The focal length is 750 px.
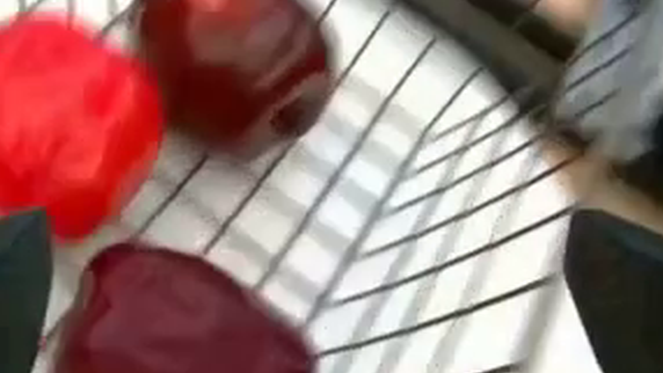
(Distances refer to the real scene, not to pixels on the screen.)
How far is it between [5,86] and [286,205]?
13.9cm

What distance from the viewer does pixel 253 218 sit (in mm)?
321

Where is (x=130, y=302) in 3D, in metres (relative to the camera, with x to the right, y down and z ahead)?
(-0.060, 0.034, 0.221)

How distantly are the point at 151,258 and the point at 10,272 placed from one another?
0.147 meters

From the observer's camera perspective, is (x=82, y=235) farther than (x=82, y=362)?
Yes

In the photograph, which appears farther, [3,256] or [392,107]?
[392,107]

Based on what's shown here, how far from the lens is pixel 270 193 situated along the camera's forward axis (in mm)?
330

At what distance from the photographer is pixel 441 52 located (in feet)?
1.358

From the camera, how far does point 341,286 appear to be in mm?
322

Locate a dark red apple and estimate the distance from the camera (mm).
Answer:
(232, 52), 268 mm

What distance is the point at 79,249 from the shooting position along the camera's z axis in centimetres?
28.1

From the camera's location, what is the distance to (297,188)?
337 mm

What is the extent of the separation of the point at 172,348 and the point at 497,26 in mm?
292

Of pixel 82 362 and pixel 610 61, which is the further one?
pixel 610 61

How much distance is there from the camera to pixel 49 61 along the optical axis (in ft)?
0.764

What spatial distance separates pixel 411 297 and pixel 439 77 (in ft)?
0.423

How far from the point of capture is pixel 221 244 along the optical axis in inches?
12.14

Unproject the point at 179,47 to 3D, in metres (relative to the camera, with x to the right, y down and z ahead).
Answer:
(-0.056, -0.051, 0.270)
